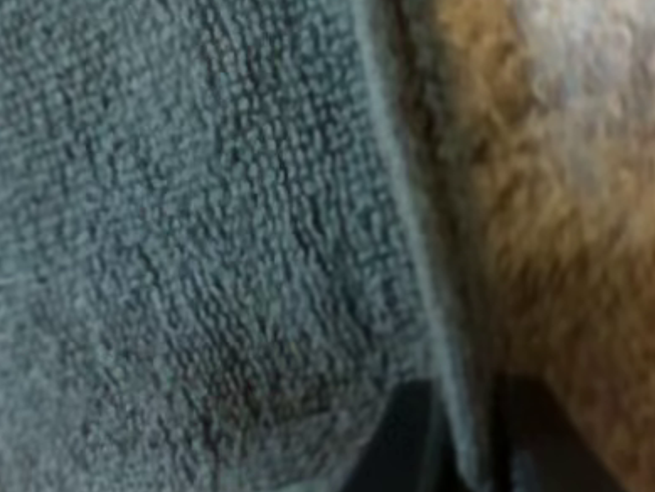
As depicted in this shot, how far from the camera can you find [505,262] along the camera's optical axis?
0.124 m

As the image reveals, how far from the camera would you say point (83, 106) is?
13.7cm

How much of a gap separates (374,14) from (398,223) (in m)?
0.025

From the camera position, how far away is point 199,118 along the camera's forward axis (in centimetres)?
13.0

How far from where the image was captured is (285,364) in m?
0.135

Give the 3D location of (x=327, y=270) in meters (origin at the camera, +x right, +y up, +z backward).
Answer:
(0.000, -0.003, -0.129)

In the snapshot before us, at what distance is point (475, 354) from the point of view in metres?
0.119

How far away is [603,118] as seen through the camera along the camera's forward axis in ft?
0.380

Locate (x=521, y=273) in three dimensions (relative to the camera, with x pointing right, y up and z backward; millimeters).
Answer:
(24, -3, -124)

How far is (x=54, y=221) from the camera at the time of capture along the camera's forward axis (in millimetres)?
143

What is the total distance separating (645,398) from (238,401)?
0.053 m

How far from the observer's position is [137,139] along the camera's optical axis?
13.5 cm

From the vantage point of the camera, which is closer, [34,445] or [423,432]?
[423,432]

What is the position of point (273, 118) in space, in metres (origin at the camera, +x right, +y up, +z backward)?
(-0.007, 0.016, -0.126)

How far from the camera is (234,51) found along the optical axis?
0.126 metres

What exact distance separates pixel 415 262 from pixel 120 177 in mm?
41

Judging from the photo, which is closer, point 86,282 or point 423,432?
point 423,432

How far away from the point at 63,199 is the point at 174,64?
2.6 centimetres

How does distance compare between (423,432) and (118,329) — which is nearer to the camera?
(423,432)

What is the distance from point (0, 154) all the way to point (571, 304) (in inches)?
3.10
